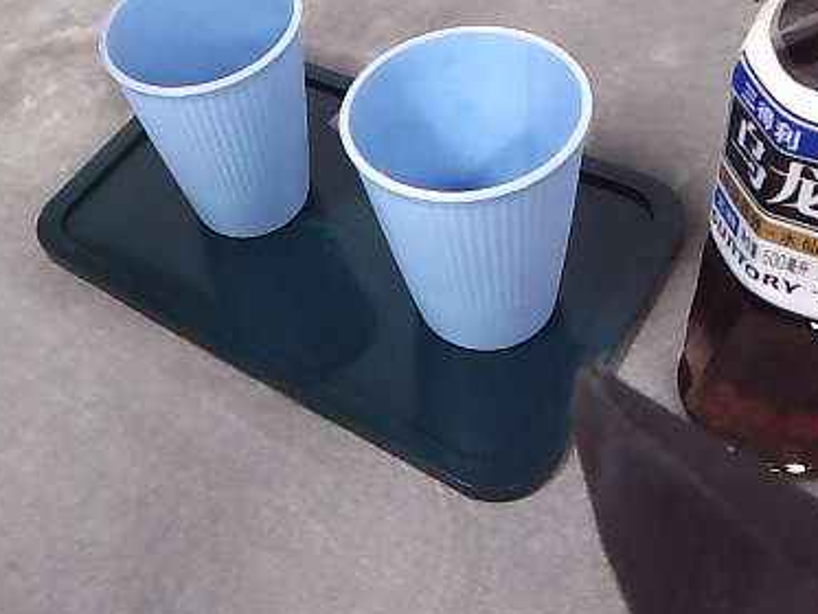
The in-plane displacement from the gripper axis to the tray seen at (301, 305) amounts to 14 mm to the right and 135 mm down.
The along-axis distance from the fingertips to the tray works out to 265 mm.
